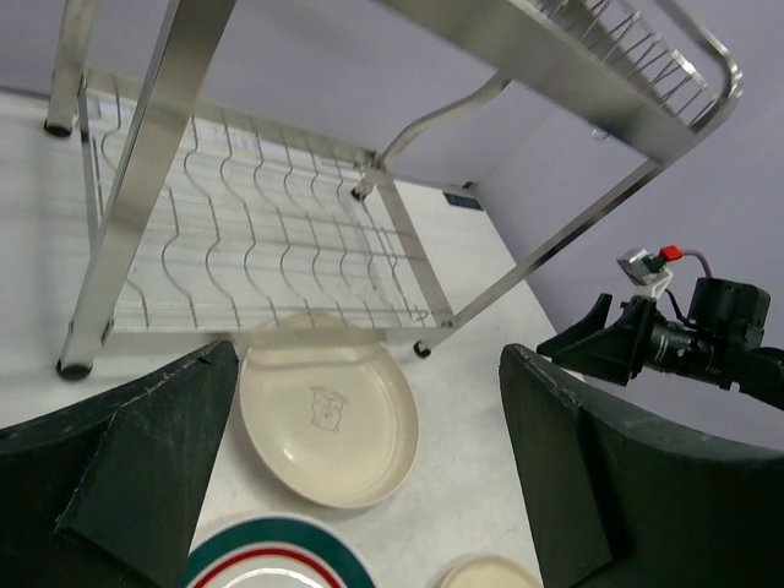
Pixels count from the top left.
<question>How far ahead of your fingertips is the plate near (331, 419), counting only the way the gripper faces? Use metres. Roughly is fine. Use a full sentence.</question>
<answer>In the pointing direction, the distance still to close between the jaws and the plate near (331, 419) is 0.13 metres.</answer>
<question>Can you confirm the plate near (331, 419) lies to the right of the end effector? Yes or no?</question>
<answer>No</answer>
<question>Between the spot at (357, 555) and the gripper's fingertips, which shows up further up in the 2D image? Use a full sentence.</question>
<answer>In the 2D image, the gripper's fingertips appear further up.</answer>
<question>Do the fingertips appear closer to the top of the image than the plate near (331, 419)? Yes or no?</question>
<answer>Yes.</answer>
